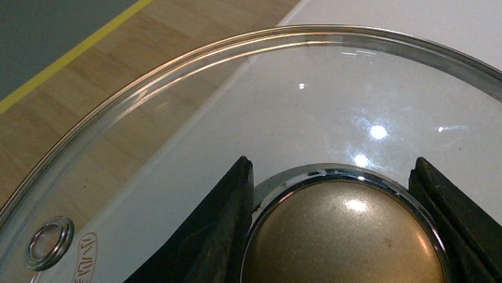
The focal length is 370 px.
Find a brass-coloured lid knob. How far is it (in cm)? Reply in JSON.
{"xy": [341, 246], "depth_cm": 7.4}
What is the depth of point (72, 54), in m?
1.453
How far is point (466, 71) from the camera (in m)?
0.172
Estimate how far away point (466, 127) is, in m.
0.164
